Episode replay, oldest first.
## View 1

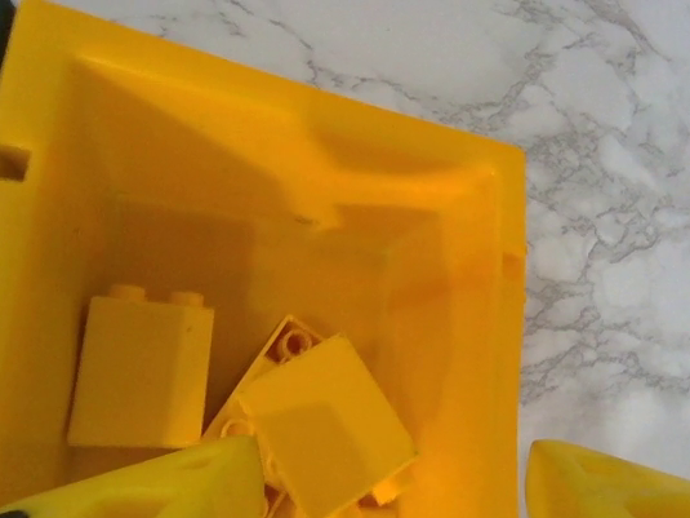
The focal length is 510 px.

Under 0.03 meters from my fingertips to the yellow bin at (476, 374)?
No.
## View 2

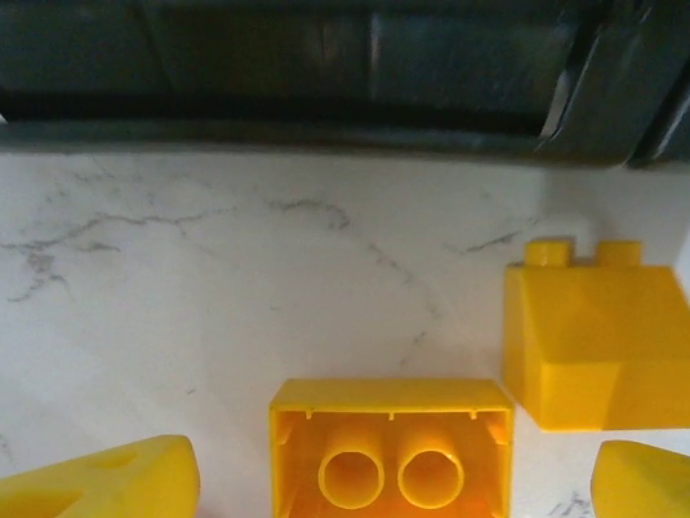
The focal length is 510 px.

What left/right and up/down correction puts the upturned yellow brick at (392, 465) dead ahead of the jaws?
0.001 meters to the left and 0.008 meters down.
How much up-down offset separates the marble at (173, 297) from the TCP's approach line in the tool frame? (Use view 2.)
The marble at (173, 297) is 0.017 meters up.
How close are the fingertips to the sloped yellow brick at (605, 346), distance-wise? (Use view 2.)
Around 0.044 meters, I'd say.
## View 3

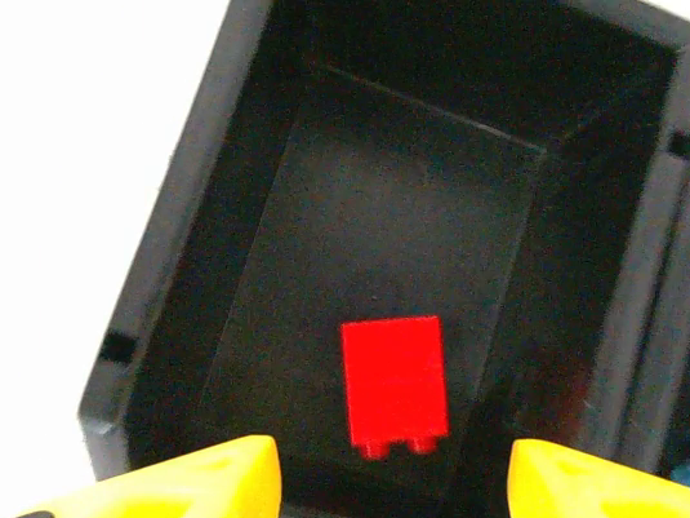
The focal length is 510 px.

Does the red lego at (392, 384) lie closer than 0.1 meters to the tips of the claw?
Yes.
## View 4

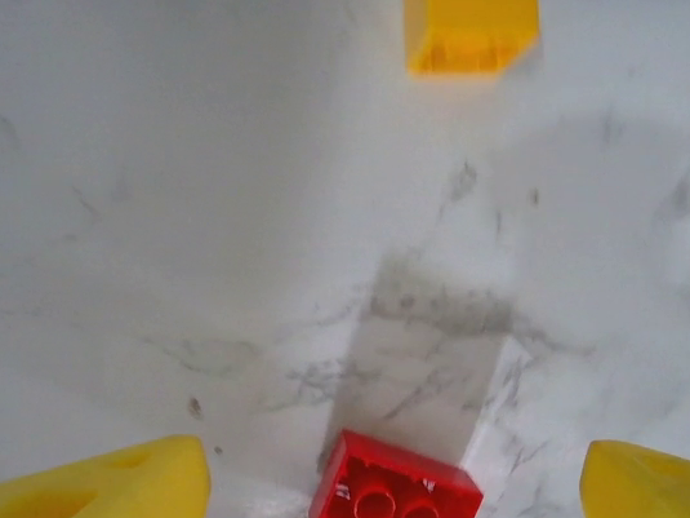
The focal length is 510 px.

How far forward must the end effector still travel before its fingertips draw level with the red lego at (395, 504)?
0.040 meters forward.
